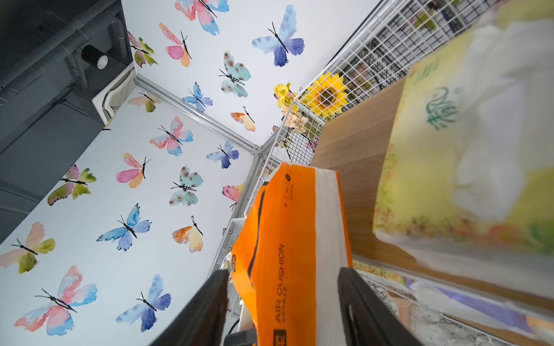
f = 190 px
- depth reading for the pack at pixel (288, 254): 4.6 in
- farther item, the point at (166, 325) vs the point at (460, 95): the point at (166, 325)
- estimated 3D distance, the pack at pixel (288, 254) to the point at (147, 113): 33.0 in
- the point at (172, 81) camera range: 27.4 in
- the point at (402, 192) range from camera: 4.1 in
